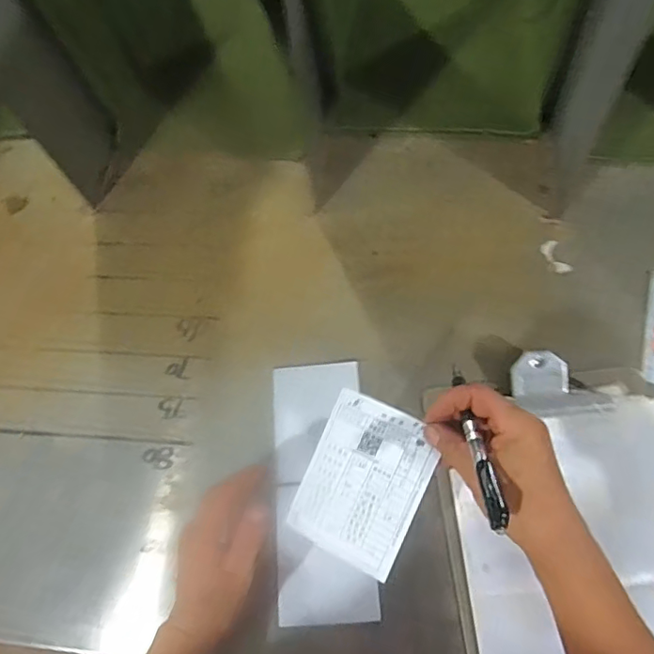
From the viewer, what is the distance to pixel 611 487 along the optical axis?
1.662ft

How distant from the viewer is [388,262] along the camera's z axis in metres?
0.635

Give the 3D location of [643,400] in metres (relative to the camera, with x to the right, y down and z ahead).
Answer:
(0.317, 0.074, 0.530)

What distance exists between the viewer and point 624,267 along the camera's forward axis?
0.610 metres

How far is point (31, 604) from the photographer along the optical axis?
517 mm

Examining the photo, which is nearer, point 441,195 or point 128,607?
point 128,607

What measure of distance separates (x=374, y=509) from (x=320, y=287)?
28.9cm

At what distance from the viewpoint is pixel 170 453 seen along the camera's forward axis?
56.1cm

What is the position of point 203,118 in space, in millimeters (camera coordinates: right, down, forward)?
(-180, -303, 770)

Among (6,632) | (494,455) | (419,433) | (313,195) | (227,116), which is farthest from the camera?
(227,116)

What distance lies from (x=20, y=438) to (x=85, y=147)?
1.237ft

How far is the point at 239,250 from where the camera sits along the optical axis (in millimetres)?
662

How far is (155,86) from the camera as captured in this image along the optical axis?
82.5cm

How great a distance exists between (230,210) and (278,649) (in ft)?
1.643

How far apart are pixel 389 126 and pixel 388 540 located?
54.7cm

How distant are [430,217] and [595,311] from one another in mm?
218

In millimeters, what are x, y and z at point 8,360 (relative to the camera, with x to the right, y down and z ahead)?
(-370, 39, 614)

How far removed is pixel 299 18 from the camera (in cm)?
54.6

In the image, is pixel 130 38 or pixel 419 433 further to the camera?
pixel 130 38

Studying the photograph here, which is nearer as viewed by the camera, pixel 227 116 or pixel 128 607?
pixel 128 607

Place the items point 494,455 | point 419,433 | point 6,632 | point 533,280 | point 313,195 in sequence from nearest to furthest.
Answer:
1. point 494,455
2. point 419,433
3. point 6,632
4. point 533,280
5. point 313,195

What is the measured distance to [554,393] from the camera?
535mm

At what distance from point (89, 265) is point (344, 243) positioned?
1.046 feet
